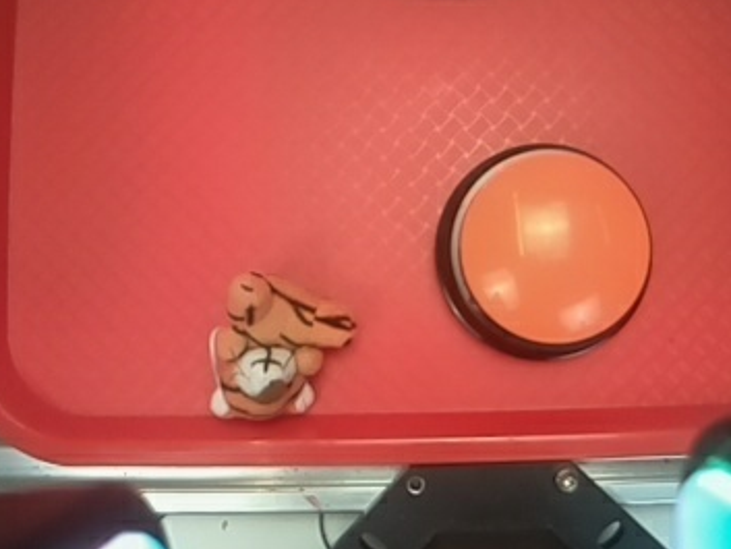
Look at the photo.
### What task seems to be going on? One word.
Manipulation

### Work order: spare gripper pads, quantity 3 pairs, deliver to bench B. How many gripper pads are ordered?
3 pairs

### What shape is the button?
The button is round.

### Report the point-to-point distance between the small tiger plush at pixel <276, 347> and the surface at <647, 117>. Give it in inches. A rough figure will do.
7

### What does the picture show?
A small toy tiger and a round orange push button with a dark base sit on a red tray, with parts of a robot gripper at the bottom edge.

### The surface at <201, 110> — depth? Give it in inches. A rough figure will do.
12

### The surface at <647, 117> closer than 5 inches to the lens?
No.

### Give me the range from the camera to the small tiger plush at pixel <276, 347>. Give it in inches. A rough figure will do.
11

